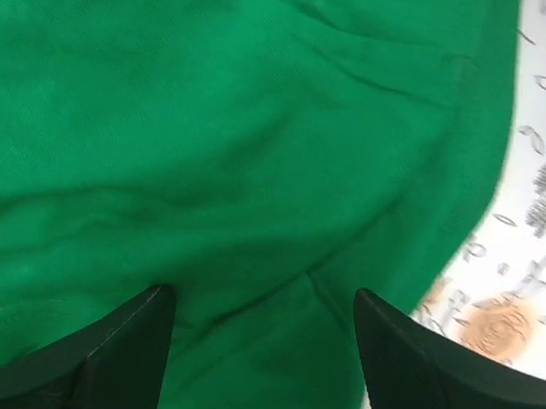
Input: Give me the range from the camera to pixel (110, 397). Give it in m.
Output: 0.088 meters, roughly.
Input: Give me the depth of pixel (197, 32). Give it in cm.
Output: Somewhere near 13.3 centimeters.
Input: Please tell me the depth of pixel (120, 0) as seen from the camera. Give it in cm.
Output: Close to 12.3 centimeters.
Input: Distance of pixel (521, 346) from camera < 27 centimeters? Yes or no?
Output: yes
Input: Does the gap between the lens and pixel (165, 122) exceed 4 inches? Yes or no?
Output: yes
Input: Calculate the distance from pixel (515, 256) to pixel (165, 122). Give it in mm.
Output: Roughly 135 millimeters.
